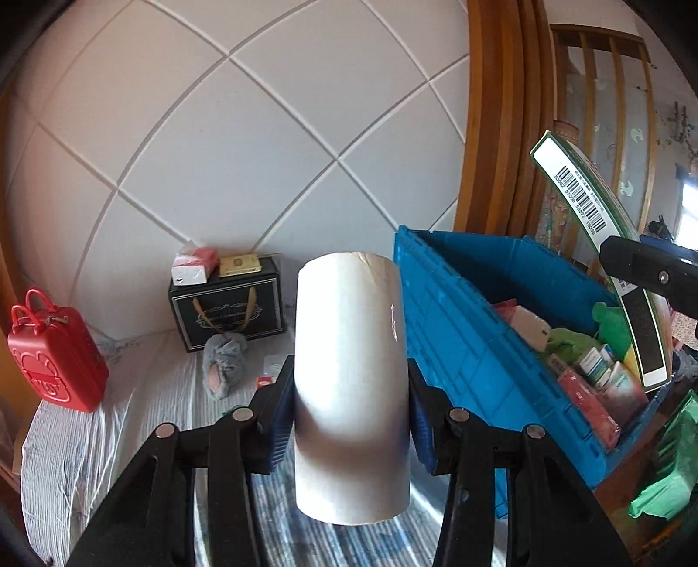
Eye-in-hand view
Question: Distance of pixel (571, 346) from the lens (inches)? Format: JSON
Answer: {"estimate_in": 12.9}

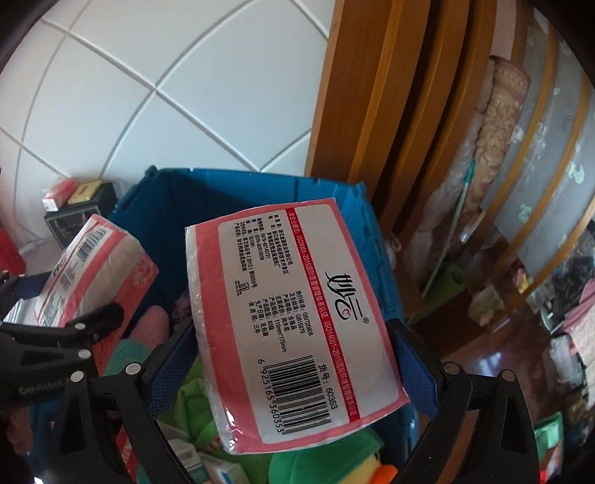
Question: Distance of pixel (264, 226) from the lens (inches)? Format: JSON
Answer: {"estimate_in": 4.3}

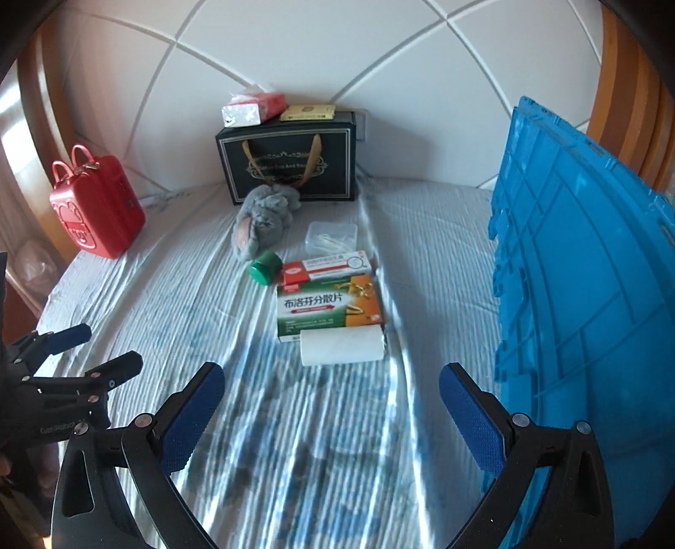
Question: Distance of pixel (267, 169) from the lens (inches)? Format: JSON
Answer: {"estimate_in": 18.8}

